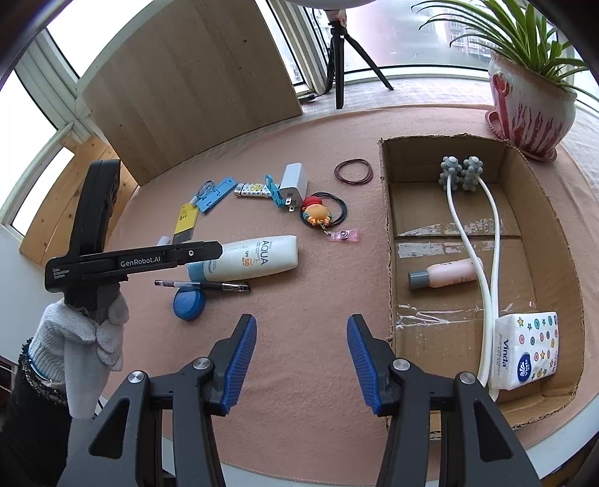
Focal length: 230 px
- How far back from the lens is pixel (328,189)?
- Around 0.288 metres
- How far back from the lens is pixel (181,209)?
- Around 0.392 metres
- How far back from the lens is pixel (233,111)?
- Around 0.422 metres
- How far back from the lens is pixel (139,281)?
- Around 0.348 metres
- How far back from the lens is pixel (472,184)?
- Around 0.194 metres
